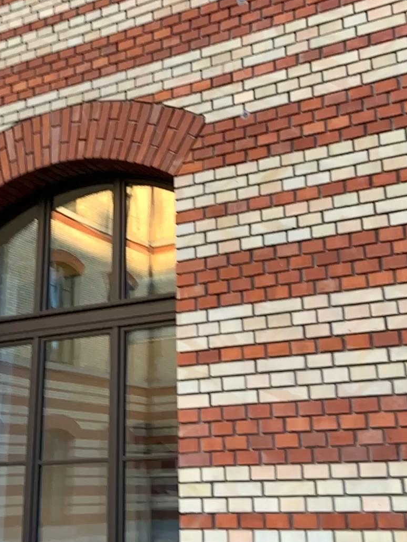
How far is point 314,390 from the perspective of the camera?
403 cm

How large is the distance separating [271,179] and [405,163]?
693mm

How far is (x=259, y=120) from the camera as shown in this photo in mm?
4489

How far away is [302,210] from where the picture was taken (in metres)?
4.25

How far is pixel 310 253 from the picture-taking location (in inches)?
164

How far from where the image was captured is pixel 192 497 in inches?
164

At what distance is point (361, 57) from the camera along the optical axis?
4.30 meters

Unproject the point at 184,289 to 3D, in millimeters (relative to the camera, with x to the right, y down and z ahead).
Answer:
(-100, 95, 4467)

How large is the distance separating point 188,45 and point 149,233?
114 cm

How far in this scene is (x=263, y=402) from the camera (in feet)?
13.5

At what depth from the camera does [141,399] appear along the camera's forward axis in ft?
15.7

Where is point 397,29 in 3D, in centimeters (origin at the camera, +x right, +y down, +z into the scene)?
(100, -124, 424)

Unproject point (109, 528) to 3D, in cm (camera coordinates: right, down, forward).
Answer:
(-51, 141, 471)

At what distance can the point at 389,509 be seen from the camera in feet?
12.3
